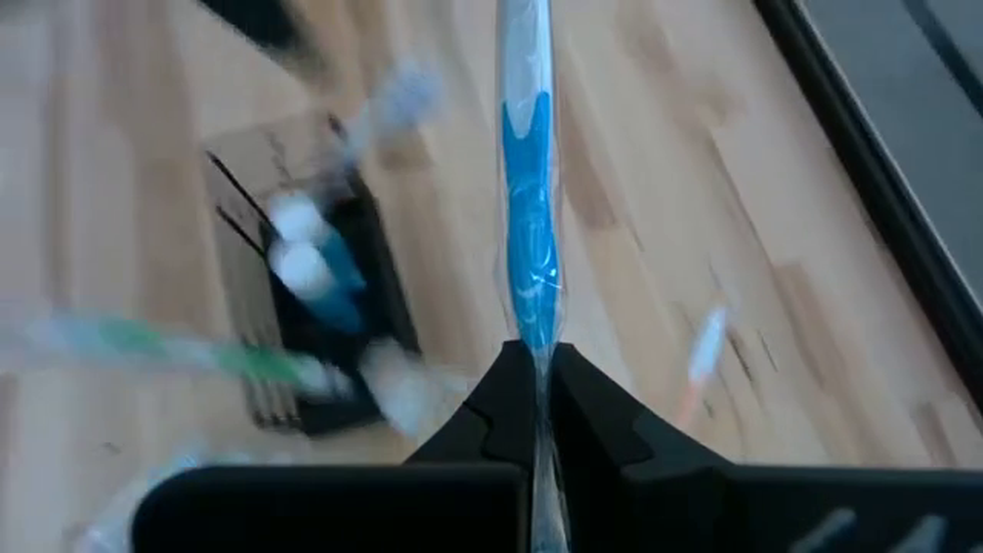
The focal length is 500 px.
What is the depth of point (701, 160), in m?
0.393
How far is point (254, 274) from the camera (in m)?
0.344
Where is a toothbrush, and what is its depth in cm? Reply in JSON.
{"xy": [524, 31], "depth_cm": 12.7}
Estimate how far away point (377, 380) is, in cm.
31.6
